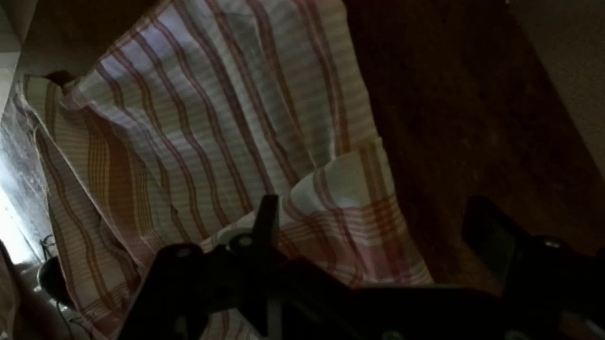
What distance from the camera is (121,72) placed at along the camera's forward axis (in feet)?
0.925

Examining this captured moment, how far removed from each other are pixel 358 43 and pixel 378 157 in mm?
62

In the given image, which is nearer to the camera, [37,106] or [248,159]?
[248,159]

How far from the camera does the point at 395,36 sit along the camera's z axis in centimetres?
17.3

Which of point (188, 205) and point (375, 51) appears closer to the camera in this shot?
point (375, 51)

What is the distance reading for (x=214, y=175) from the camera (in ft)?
0.868

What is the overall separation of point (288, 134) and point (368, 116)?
1.86 inches

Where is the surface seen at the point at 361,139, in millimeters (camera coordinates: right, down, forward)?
(29, -16, 174)

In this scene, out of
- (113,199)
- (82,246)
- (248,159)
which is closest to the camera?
(248,159)

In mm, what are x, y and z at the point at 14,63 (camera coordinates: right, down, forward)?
(-317, -118, 380)

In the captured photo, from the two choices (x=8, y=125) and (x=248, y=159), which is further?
(x=8, y=125)

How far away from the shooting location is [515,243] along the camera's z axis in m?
0.124

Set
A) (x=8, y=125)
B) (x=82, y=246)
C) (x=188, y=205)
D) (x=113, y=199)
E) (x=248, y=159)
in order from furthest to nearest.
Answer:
(x=8, y=125)
(x=82, y=246)
(x=113, y=199)
(x=188, y=205)
(x=248, y=159)

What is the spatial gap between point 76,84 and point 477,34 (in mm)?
329

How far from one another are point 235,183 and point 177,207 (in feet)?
0.252

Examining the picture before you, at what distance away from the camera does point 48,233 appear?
0.524 m

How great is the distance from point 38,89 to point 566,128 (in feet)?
1.427

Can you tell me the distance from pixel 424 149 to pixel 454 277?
7.9cm

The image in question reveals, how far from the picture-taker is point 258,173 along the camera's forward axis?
9.24 inches

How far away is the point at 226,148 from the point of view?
24.5 centimetres

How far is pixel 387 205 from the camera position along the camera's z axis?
0.174 metres

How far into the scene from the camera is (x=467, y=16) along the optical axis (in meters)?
0.156

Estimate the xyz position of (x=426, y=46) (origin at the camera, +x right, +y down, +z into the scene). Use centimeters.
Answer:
(5.9, -6.1, 16.8)
